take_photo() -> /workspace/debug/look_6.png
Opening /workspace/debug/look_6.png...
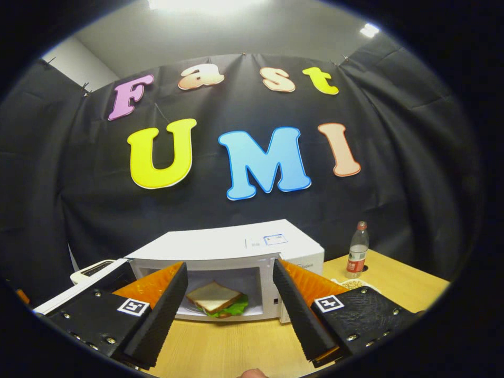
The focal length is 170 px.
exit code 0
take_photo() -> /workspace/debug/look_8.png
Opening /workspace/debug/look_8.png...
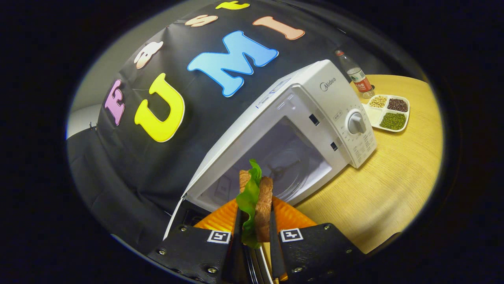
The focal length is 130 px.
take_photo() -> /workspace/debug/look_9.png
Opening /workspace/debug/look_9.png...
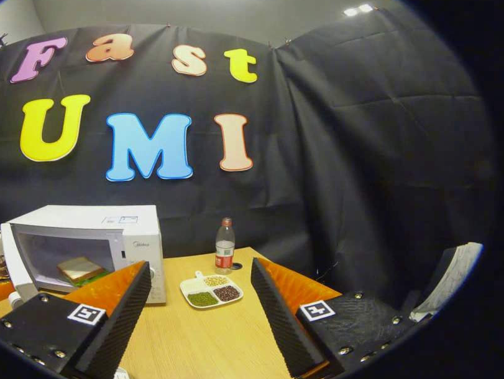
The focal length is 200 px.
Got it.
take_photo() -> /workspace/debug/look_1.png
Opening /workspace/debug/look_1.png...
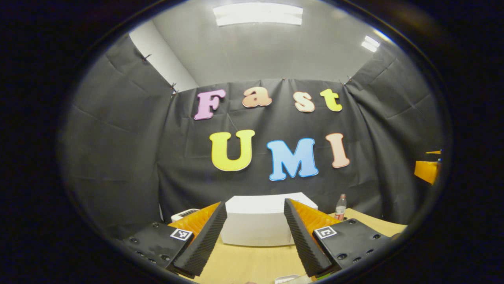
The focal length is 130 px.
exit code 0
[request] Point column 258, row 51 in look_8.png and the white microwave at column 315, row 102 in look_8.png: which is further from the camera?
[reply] point column 258, row 51 in look_8.png
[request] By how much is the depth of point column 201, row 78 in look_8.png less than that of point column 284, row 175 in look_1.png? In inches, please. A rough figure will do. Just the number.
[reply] 15
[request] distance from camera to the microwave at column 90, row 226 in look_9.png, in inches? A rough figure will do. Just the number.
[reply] 13
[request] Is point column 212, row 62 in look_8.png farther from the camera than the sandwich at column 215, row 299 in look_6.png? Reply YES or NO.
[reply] YES.
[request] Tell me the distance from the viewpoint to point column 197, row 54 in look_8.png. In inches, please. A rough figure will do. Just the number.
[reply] 16
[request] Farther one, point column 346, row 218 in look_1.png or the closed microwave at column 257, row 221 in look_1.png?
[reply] point column 346, row 218 in look_1.png
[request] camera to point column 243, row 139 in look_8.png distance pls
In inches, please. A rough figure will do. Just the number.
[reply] 7
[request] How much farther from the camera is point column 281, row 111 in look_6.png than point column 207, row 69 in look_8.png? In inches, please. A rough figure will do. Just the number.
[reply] 10
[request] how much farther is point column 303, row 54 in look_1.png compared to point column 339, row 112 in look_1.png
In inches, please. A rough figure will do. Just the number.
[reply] 22
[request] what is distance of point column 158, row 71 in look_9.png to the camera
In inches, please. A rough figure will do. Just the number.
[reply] 26
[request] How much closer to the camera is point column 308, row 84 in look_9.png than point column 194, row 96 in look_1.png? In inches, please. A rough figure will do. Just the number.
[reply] 9
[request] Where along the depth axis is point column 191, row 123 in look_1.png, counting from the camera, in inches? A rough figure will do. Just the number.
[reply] 40
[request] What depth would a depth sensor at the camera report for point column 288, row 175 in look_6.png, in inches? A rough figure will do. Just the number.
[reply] 26
